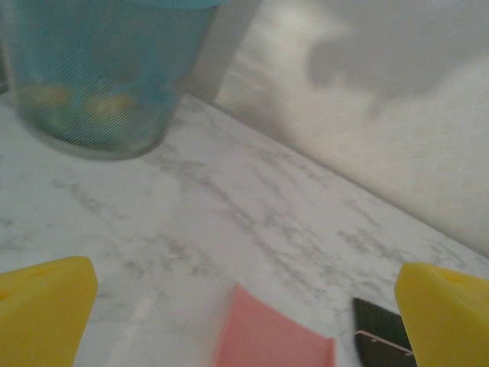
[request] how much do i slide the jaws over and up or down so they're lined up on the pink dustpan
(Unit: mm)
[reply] 14 right / 249 down
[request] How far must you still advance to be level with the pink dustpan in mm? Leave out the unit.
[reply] 139
